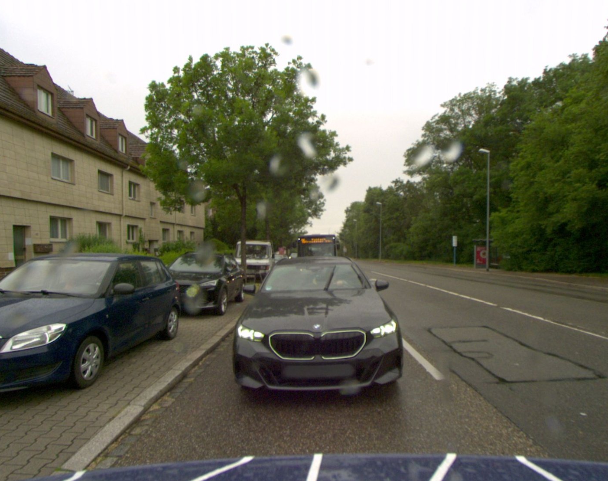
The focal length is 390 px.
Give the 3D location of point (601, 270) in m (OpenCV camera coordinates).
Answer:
(19.02, 1.97, 24.32)

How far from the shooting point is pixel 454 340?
6.99 m

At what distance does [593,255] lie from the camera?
79.2 ft

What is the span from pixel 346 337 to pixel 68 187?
59.2 feet

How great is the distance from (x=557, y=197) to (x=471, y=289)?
46.3 feet

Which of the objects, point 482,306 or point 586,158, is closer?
point 482,306

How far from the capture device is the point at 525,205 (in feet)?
110

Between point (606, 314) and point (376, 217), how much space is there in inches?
2488

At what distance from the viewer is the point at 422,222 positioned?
5298 cm

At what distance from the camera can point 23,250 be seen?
614 inches

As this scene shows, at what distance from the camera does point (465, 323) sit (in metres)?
8.45

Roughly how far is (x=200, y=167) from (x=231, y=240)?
80.8 ft

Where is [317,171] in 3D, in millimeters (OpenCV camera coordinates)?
(564, -2630, 15244)

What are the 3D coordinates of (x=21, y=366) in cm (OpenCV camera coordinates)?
(-268, 121, 382)

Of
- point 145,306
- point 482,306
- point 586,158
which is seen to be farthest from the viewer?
point 586,158

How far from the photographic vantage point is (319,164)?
1514 centimetres

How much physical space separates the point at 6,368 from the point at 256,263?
51.3 ft

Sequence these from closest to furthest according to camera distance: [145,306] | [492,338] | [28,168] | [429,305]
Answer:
1. [145,306]
2. [492,338]
3. [429,305]
4. [28,168]

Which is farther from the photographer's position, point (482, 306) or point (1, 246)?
point (1, 246)

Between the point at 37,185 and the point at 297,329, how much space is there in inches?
630

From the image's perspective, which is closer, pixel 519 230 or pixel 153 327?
pixel 153 327

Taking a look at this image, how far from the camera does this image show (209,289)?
911cm

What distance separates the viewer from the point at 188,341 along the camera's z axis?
23.9ft
